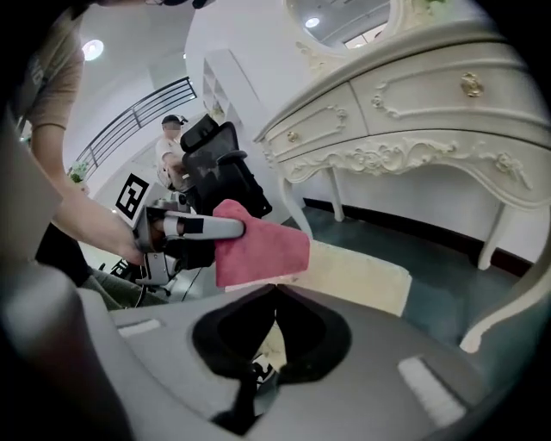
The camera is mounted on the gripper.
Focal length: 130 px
- How far are the spot at pixel (307,192) and the spot at pixel (337,278) from each other, in cm? Roughly is fine. Tell me briefly.
- About 118 centimetres apart.
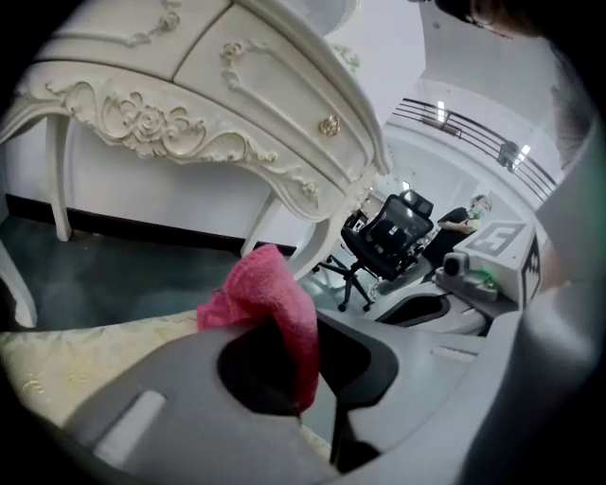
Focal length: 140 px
- How far are the spot at pixel (417,189) and the spot at pixel (419,136) from each other, in cm? Roughly is fine. Tell me briefly.
- About 245 centimetres apart.
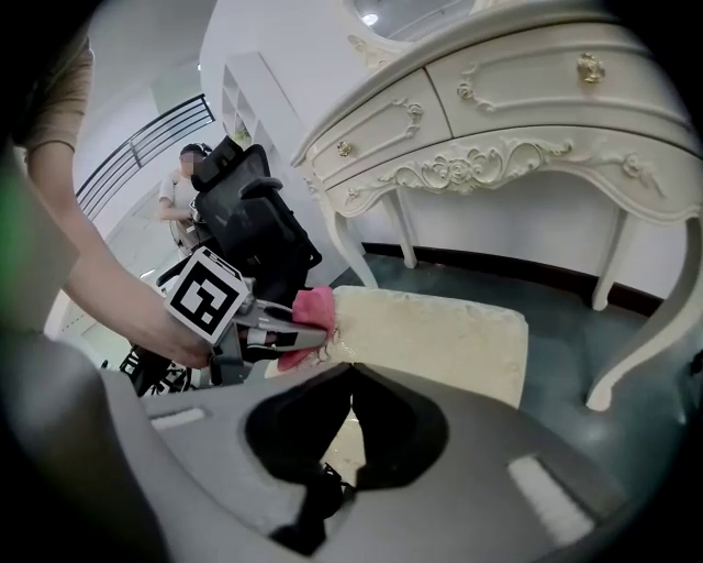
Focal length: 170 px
- How far are the spot at pixel (393,305) and the spot at pixel (377,298) from each other, in cm? Roughly is fine. Tell me briefly.
- About 4 centimetres apart.
